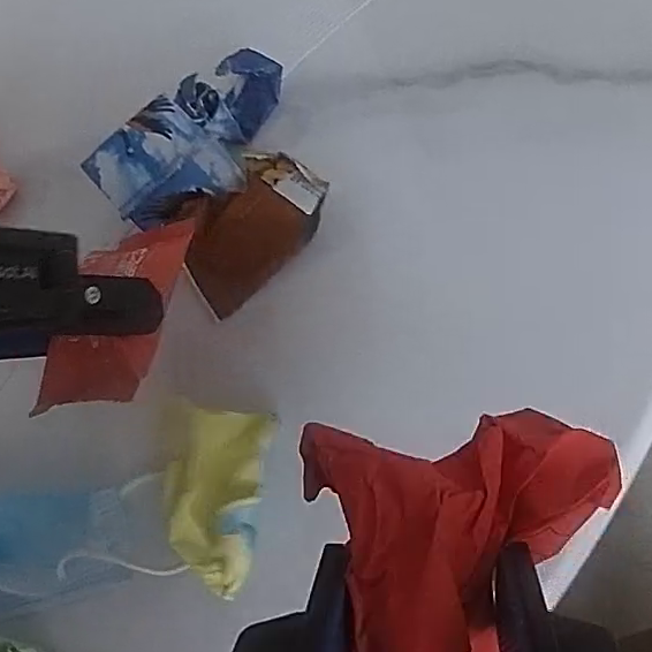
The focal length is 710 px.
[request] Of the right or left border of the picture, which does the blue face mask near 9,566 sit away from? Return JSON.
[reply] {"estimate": "right"}
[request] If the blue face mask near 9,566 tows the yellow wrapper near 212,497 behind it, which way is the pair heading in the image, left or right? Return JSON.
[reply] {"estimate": "left"}
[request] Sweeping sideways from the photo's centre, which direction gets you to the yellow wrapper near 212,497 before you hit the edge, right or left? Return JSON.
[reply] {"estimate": "left"}
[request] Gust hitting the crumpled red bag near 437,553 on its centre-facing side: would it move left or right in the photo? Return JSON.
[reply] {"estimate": "right"}
